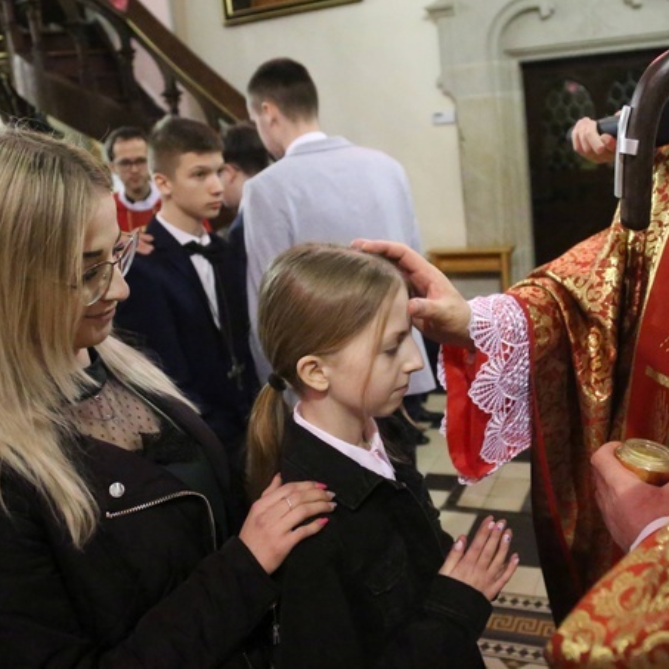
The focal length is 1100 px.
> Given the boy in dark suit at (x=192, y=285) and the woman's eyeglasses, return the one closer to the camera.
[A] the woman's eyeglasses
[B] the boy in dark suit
A
